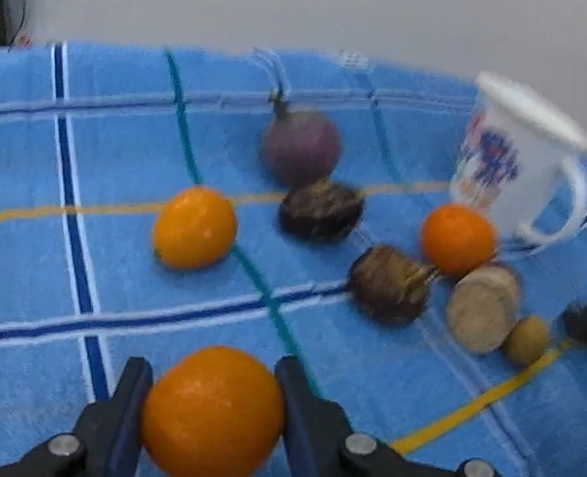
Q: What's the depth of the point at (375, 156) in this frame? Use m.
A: 0.310 metres
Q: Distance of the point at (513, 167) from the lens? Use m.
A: 0.251 metres
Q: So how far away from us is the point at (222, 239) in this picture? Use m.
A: 0.184 metres
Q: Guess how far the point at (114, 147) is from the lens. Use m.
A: 0.228 metres
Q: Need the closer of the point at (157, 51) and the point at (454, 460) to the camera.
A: The point at (454, 460)
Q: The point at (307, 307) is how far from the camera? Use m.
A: 0.184 metres
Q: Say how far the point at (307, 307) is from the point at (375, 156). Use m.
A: 0.169 metres
